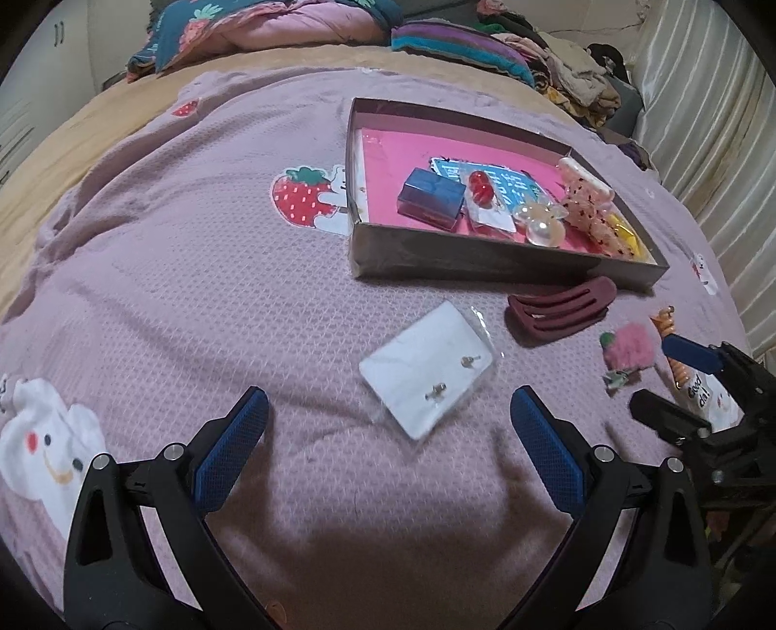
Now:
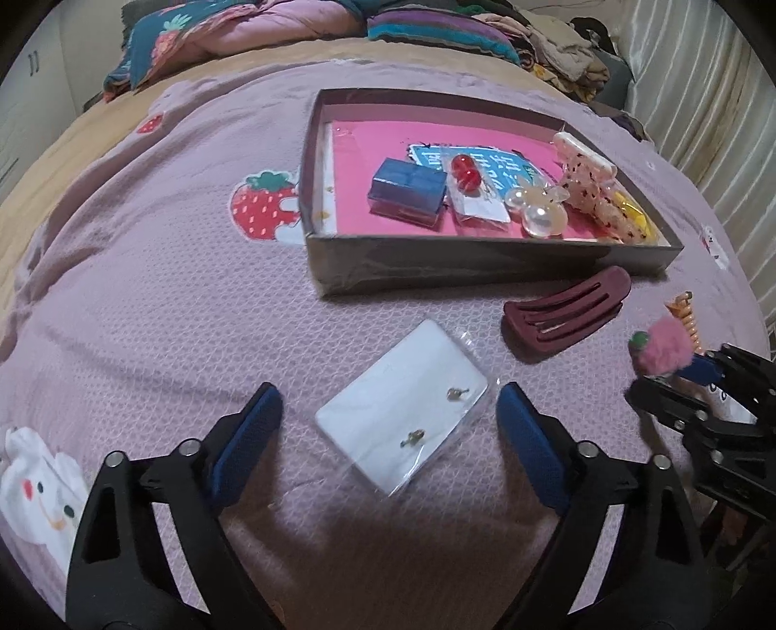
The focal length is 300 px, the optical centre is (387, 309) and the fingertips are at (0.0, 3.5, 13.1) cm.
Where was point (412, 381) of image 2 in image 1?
[434, 346]
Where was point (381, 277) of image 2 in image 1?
[410, 264]
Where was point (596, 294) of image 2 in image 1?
[586, 298]
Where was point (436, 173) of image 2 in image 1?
[456, 185]
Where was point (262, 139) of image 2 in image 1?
[297, 137]
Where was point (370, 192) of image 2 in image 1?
[400, 195]
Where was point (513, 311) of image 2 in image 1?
[516, 303]
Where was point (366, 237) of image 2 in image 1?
[404, 228]
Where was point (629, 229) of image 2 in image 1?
[620, 247]
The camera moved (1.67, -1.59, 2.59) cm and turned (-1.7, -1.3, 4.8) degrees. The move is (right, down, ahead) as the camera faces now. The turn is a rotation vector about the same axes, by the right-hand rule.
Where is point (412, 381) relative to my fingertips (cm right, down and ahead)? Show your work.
Same point in image 1: (434, 346)
Lens distortion: small
With the camera's turn undone = (434, 346) rotated by (1.7, 1.3, -4.8) degrees = (443, 333)
Shift in y = 333 − 381 = -48 px
Pixels from centre = 333 − 309 = 24 px
Depth = (focal length × move down − pixels from centre × move ahead) / shift = (300 × (-1.59) − 24 × 2.59) / (-48) = (-477 − 62.16) / (-48) = -539.16 / (-48) = 11.2 cm
Right of the camera = (x − centre x) × depth / focal length = (412 − 387) × 11.2 / 300 = 0.9 cm
Down from the camera = (y − centre y) × depth / focal length = (381 − 309) × 11.2 / 300 = 2.7 cm
From the fingertips = (right, down, depth) − fingertips = (0.9, 2.7, 11.2) − (0.0, 3.5, 13.1) = (0.9, -0.8, -1.9) cm
Between the fingers? maybe
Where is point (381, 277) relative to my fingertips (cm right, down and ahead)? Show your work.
Same point in image 1: (410, 264)
Lens distortion: small
With the camera's turn undone = (410, 264) rotated by (1.7, 1.3, -4.8) degrees = (413, 253)
Shift in x = 413 − 381 = 32 px
Pixels from centre = 413 − 387 = 26 px
Depth = (focal length × move right − pixels from centre × move ahead) / shift = (300 × 1.67 − 26 × 2.59) / 32 = (501 − 67.34) / 32 = 433.66 / 32 = 13.6 cm
Right of the camera = (x − centre x) × depth / focal length = (381 − 387) × 13.6 / 300 = -0.3 cm
Down from the camera = (y − centre y) × depth / focal length = (277 − 309) × 13.6 / 300 = -1.5 cm
From the fingertips = (right, down, depth) − fingertips = (-0.3, -1.5, 13.6) − (0.0, 3.5, 13.1) = (-0.3, -5.0, 0.5) cm
Between the fingers? no
